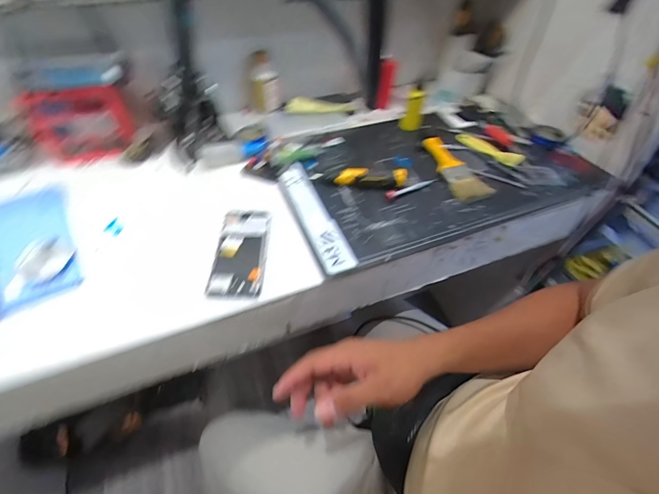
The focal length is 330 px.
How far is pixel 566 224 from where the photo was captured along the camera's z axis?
2.027 feet

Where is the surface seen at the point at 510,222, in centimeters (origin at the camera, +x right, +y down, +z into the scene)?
(29.2, -4.0, 53.5)

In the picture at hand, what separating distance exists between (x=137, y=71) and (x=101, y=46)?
3.28 inches

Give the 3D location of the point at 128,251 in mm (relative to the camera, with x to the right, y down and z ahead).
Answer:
(-290, 6, 480)

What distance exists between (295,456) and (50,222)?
513 mm

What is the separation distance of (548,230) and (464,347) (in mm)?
391

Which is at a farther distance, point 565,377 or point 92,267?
point 92,267

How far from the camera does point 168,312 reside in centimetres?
43.3

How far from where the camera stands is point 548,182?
1.965 ft

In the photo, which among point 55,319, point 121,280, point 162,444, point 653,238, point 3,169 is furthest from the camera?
point 653,238

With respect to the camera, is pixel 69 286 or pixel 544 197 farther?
pixel 544 197

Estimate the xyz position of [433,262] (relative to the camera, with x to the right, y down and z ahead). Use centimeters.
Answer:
(16.7, 2.5, 53.2)

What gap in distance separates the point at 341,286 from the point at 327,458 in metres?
0.278

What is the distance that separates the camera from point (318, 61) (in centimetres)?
70.3

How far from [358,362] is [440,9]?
0.739 m

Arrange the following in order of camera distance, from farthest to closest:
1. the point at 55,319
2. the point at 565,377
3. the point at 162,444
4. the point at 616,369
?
the point at 162,444 → the point at 55,319 → the point at 565,377 → the point at 616,369

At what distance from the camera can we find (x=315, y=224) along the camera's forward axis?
517 millimetres

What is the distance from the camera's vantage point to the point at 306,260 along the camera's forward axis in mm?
479

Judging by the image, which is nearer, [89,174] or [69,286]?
[69,286]

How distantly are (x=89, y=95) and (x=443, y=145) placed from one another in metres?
0.602

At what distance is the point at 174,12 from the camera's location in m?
0.469

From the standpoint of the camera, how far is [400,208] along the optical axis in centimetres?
54.7

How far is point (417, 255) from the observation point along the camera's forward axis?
497mm
